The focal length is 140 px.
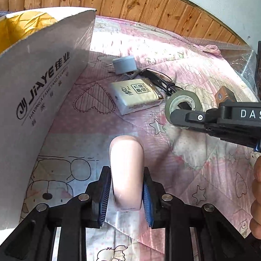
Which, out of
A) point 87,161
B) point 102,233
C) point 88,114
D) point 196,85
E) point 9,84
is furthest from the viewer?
point 196,85

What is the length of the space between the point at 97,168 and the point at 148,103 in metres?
0.125

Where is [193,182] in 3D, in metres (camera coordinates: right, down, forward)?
(0.091, 0.075, 0.180)

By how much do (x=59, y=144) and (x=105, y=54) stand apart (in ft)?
0.811

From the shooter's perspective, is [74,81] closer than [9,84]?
No

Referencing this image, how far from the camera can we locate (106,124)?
0.195 m

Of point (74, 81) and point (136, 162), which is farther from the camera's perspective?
point (74, 81)

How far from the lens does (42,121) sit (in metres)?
0.136

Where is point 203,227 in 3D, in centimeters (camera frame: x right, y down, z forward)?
(4.1, 5.2, 5.6)

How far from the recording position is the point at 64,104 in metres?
0.194

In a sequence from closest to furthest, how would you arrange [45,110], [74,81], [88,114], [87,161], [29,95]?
[29,95] → [45,110] → [87,161] → [88,114] → [74,81]

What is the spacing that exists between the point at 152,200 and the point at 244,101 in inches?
24.30

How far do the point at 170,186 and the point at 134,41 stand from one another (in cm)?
42.5

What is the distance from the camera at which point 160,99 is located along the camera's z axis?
8.95 inches

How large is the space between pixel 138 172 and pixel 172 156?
0.379ft

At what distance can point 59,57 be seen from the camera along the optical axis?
0.128 m

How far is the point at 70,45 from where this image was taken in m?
0.142

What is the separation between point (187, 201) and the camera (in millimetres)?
162

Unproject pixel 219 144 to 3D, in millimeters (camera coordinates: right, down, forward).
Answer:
(177, 26, 240)

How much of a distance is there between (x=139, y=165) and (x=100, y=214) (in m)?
0.041

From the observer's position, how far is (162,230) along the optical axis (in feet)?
0.438

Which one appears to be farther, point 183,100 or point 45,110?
point 183,100

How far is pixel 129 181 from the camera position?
3.63 inches
